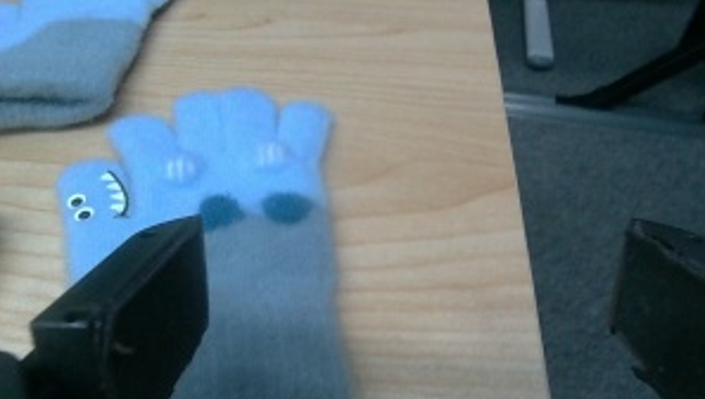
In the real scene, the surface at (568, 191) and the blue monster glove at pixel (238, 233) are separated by 104.6cm, point to point.
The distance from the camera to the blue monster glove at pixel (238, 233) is 13.8cm.
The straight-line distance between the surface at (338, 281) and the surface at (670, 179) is 118.2cm.
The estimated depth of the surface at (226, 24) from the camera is 25.0cm.
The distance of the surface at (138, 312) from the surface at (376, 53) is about 18.8cm.
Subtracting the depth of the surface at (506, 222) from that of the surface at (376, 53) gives 7.2cm.
